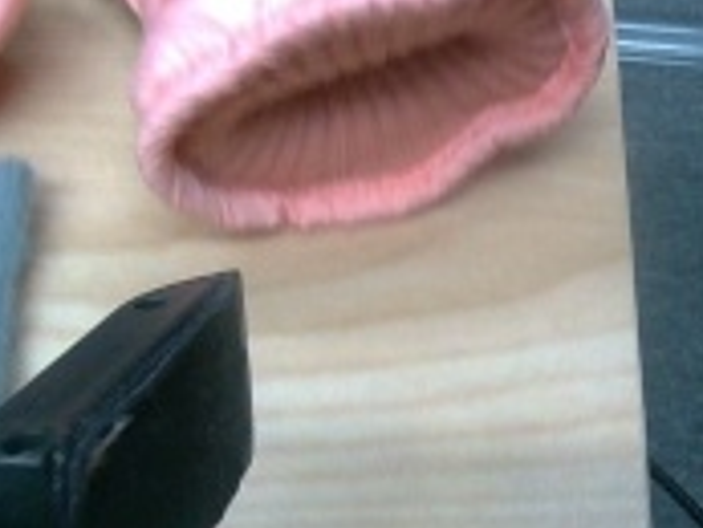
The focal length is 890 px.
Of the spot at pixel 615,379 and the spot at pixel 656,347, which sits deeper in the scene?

The spot at pixel 656,347

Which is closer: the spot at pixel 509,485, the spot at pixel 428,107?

The spot at pixel 509,485

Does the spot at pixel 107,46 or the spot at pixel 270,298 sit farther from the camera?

The spot at pixel 107,46

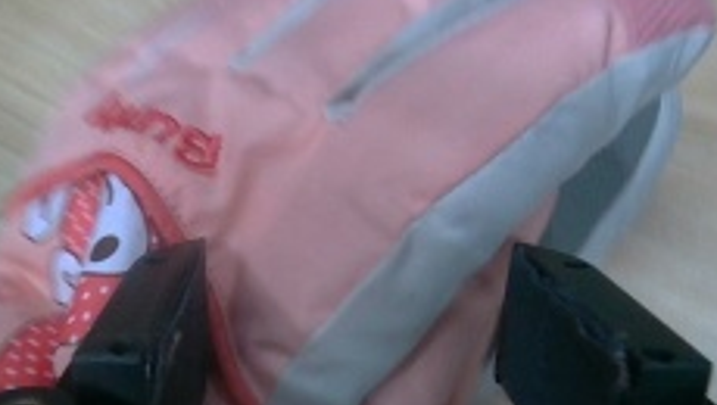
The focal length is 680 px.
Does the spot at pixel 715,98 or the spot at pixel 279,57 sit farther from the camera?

The spot at pixel 715,98

